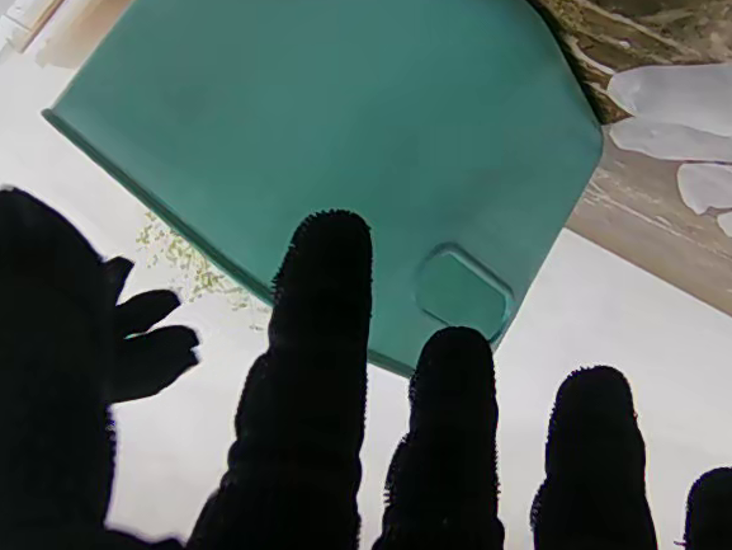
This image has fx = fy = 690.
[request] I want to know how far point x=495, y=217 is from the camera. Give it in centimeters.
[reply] 28.5 cm.
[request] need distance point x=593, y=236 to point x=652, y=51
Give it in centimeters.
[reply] 36.7 cm.
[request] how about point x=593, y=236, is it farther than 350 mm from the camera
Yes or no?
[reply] Yes.
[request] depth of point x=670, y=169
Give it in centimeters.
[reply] 33.9 cm.
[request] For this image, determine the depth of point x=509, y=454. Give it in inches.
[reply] 23.4 in.
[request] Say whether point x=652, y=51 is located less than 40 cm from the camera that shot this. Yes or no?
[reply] Yes.
